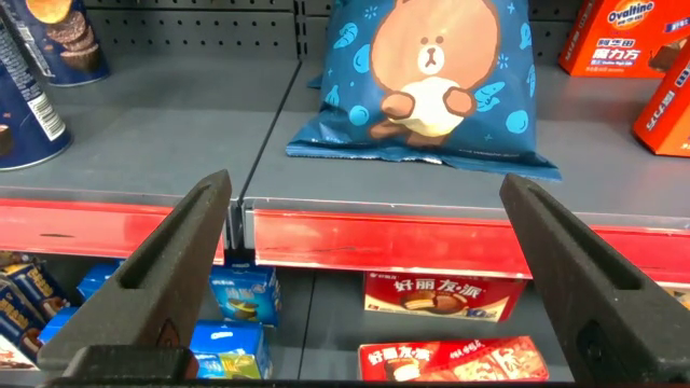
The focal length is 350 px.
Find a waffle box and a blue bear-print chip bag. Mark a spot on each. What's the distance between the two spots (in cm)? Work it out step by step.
Waffle box: at (435, 295), depth ~ 59.5 cm
Blue bear-print chip bag: at (429, 77), depth ~ 24.7 cm
Difference in the image plane ~ 27.2 cm
Depth difference = 59.5 - 24.7 = 34.8 cm
Total distance = sqrt(difference in the image plane**2 + depth difference**2) = sqrt(27.2**2 + 34.8**2) = 44.2 cm
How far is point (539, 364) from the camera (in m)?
0.457
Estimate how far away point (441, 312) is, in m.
0.618
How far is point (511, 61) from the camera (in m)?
0.250
